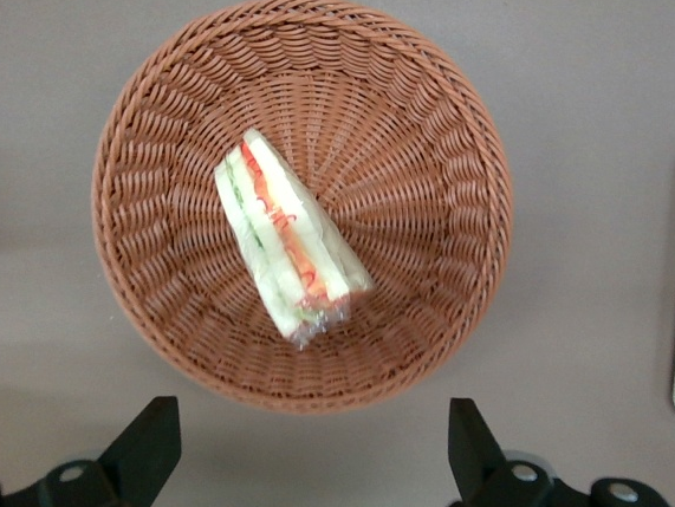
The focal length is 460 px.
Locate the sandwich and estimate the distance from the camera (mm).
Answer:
(287,247), 274 mm

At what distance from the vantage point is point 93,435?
0.426 metres

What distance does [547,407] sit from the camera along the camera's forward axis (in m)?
0.406

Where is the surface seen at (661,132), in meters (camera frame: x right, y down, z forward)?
(0.253, -0.094, 0.348)

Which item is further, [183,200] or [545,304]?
[545,304]

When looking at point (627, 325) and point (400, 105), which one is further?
point (627, 325)

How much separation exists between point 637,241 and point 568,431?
183 mm

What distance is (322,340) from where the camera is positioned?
15.16 inches

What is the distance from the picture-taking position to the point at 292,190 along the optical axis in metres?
0.291

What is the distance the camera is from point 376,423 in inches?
16.35

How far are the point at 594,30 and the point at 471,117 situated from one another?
5.41 inches

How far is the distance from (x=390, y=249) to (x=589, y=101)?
19.0cm

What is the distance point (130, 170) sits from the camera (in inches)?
12.90

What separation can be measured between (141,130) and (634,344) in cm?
43.3

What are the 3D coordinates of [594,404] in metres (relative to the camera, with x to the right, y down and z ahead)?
(0.233, 0.137, 0.405)

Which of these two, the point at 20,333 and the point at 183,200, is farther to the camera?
the point at 20,333

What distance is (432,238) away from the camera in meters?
0.360

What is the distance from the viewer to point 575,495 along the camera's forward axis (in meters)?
0.100
